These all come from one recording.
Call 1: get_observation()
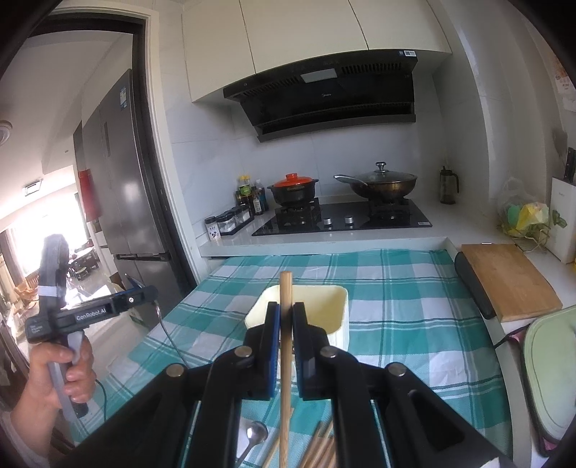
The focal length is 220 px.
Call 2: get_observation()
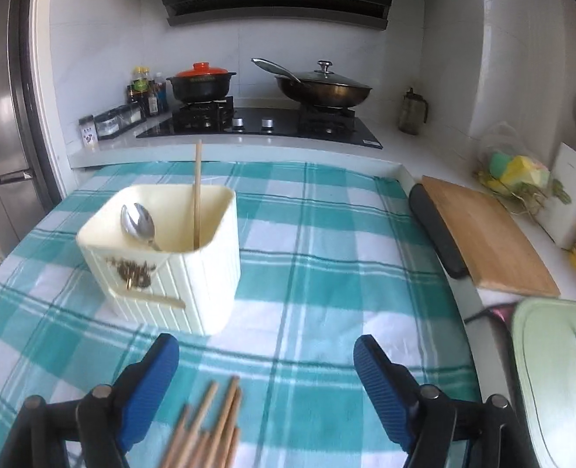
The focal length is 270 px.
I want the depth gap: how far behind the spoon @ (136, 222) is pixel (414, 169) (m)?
0.30
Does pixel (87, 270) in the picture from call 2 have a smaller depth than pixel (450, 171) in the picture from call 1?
Yes
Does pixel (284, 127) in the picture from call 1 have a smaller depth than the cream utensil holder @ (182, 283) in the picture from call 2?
No
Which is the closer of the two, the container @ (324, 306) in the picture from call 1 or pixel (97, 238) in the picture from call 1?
container @ (324, 306) in the picture from call 1
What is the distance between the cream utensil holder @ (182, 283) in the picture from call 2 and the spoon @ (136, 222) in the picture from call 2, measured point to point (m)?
0.14
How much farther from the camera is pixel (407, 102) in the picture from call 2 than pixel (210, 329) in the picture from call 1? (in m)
0.40
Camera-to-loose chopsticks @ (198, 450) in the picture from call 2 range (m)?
0.18
